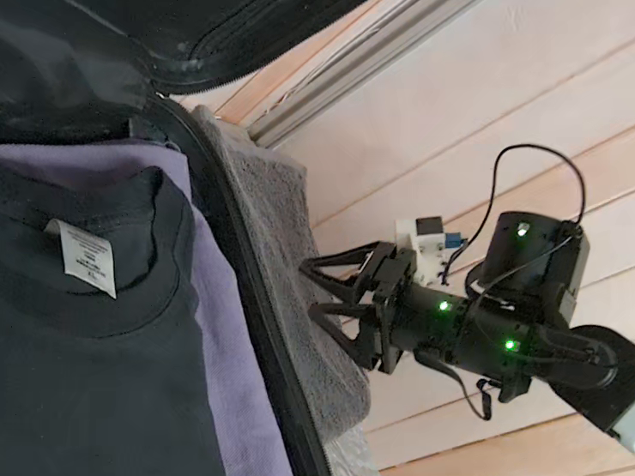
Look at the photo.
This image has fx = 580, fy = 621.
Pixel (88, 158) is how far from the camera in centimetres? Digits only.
35.2
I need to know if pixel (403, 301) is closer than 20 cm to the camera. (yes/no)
No.
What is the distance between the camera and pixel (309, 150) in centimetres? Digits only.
81.0
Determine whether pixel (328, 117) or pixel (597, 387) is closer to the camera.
pixel (597, 387)
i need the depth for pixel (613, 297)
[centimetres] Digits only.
67.3
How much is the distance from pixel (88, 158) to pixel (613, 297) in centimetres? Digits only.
56.1
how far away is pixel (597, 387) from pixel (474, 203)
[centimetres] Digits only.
32.2
